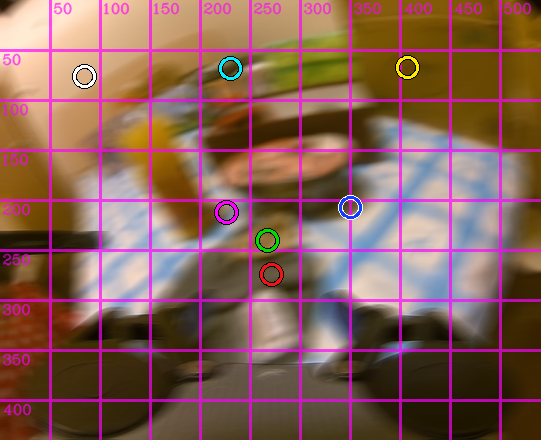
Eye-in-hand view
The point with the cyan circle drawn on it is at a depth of 137.2 cm.
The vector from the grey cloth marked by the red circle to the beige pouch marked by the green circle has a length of 5.5 cm.
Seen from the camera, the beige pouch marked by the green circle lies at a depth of 34.2 cm.
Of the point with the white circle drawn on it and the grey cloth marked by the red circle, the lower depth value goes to the grey cloth marked by the red circle.
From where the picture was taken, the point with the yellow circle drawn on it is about 40.3 cm away.
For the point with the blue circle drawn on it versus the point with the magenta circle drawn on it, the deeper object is the point with the magenta circle drawn on it.
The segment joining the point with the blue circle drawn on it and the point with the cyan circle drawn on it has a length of 147.9 cm.
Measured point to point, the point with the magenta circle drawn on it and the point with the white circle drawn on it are 172.2 cm apart.
